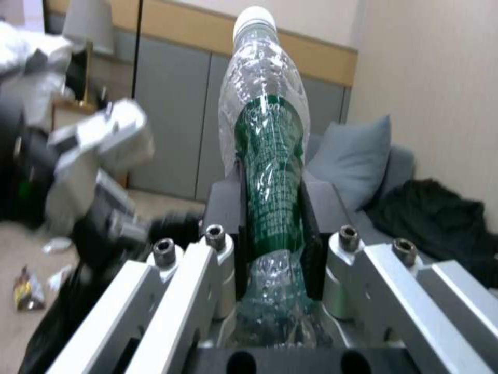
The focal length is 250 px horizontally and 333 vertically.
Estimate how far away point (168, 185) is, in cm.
192.1
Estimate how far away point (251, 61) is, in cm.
14.5
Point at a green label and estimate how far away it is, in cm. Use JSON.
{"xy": [268, 126], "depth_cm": 11.9}
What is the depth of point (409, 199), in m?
1.015
